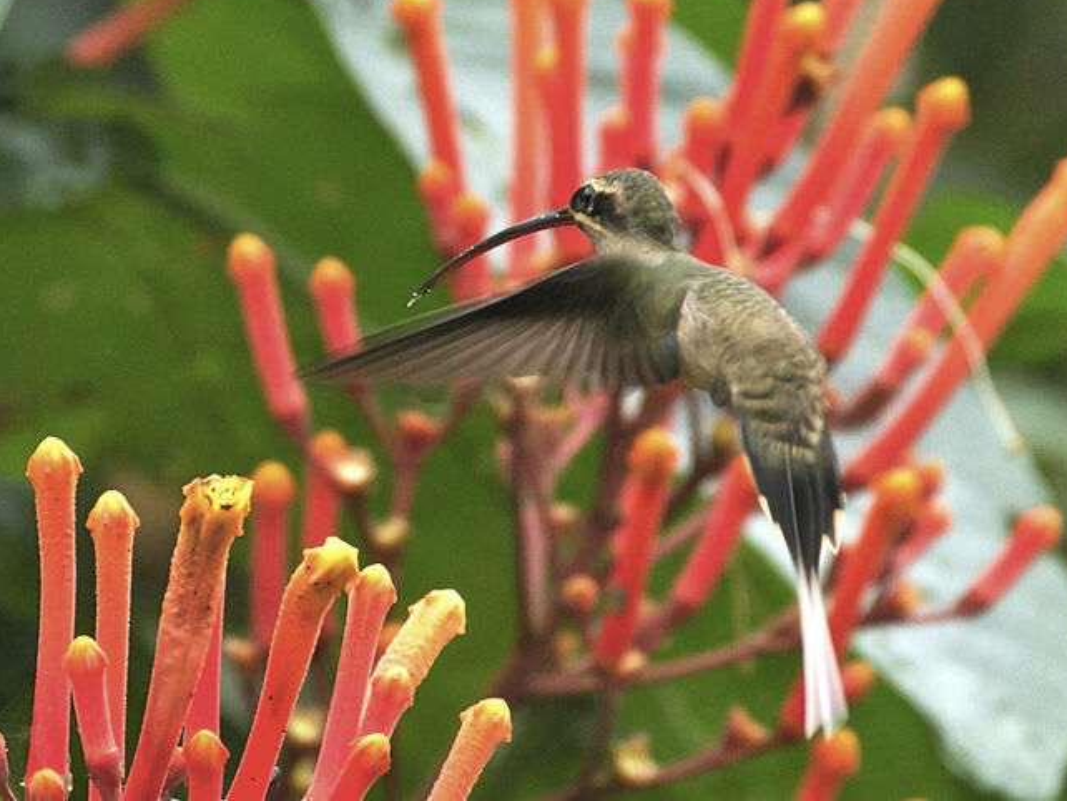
Between the hummingbird at <653, 348> and the spot at pixel <1027, 250>, what's closest to the camera? the hummingbird at <653, 348>
Is the orange tubular flower at <54, 600> in excess of 30 inches from the lens? (Y/N) N
In the actual world, the orange tubular flower at <54, 600> is how far from the hummingbird at <653, 348>? 5.2 inches
